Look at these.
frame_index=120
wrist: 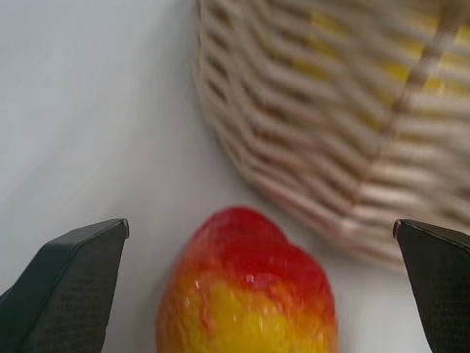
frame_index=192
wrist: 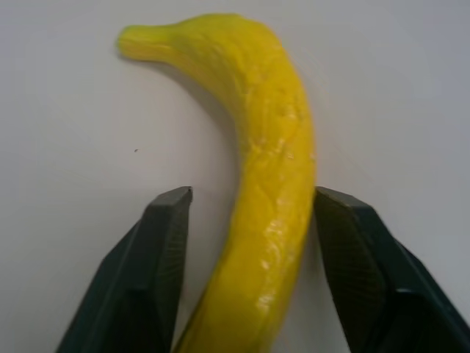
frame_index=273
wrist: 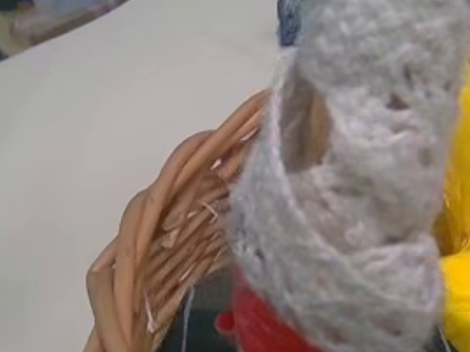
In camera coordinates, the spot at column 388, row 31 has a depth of 6 centimetres.
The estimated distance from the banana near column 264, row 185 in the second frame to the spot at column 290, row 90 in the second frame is 3 centimetres.
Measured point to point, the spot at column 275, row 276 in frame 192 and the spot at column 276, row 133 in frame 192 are 4 centimetres apart.
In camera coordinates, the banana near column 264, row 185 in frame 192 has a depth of 7 centimetres.
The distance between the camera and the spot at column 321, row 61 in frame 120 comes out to 11 centimetres.
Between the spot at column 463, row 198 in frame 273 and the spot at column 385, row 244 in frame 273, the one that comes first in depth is the spot at column 385, row 244 in frame 273.
